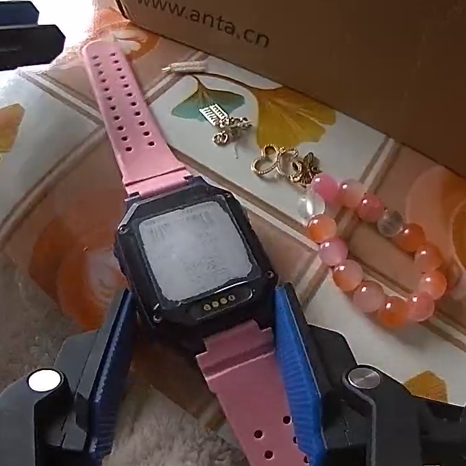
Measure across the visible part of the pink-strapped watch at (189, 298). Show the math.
True size ≈ 3.9 cm
Opposite edges: (142, 323), (267, 259)
Apparent size = sqrt((267 - 142)^2 + (323 - 259)^2) = 140 px
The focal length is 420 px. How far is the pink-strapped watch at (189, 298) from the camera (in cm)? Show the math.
Depth = focal length * true size / apparent size = 420 * 3.9 / 140 = 11.7 cm
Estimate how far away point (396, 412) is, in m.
0.064
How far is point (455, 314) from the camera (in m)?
0.137
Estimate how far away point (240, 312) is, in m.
0.111
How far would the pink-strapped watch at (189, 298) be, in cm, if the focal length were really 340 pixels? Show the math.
Depth = focal length * true size / apparent size = 340 * 3.9 / 140 = 9.5 cm
